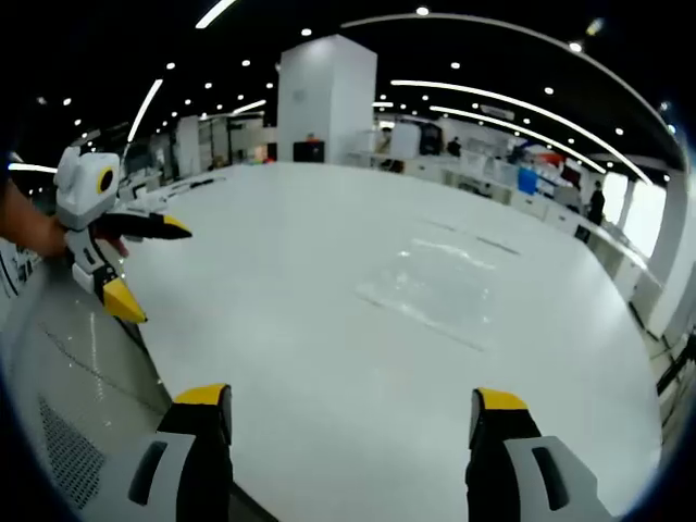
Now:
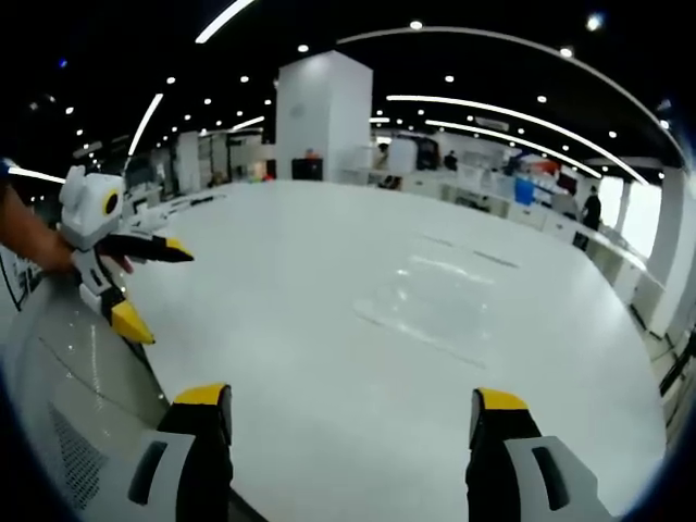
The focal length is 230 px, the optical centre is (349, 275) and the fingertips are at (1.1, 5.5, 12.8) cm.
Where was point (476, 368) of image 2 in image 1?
[478, 352]
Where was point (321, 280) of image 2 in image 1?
[322, 260]
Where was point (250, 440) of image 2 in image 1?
[251, 428]
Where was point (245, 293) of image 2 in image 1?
[244, 272]
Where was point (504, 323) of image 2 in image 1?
[505, 309]
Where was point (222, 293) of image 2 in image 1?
[220, 272]
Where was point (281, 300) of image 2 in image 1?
[280, 281]
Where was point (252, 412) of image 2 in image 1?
[253, 398]
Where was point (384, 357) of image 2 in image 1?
[386, 340]
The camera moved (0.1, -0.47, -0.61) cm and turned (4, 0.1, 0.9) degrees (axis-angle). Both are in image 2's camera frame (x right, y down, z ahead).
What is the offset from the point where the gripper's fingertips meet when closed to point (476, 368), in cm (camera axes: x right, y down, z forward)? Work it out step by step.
Same point in image 1: (478, 352)
Lens distortion: too large to triangulate
Estimated depth ≈ 21.2 cm
Right of the camera ≈ 14.2 cm
Down from the camera ≈ 10.3 cm
Offset = (right, down, depth) - fingertips = (14.2, 10.3, 21.2) - (1.1, 5.5, 12.8) = (13.1, 4.8, 8.4) cm
Between the fingers? no
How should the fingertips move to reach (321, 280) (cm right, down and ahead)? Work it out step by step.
Same point in image 1: (322, 260)
Lens distortion: small
Without the rotation = (322, 260) rotated by (-4, -0.1, -0.9) degrees = (322, 277)
Disparity in y = 277 - 280 = -3 px, too small to triangulate
Estimated depth ≈ 35.2 cm
Right of the camera = (x - centre x) * depth / focal length = (321 - 349) * 35.2 / 230 = -4.3 cm
Down from the camera = (y - centre y) * depth / focal length = (280 - 275) * 35.2 / 230 = 0.8 cm
Offset = (right, down, depth) - fingertips = (-4.3, 0.8, 35.2) - (1.1, 5.5, 12.8) = (-5.4, -4.7, 22.4) cm
Between the fingers? no
